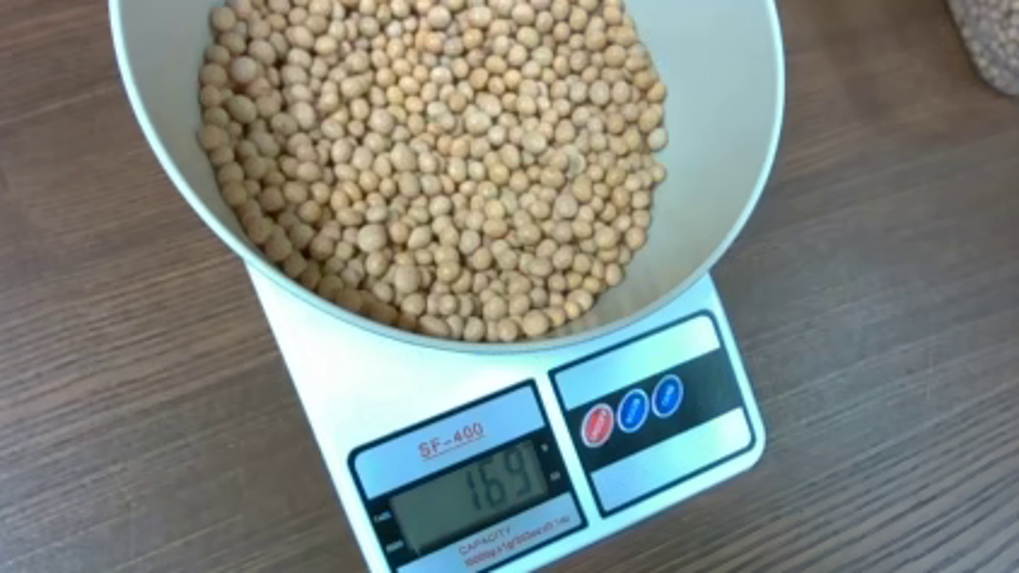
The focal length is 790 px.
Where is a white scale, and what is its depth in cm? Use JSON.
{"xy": [501, 455], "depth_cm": 26.6}
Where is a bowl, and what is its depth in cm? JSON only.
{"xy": [706, 15], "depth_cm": 23.3}
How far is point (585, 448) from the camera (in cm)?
27.5
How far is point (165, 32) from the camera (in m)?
0.191
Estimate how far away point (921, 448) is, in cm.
33.1
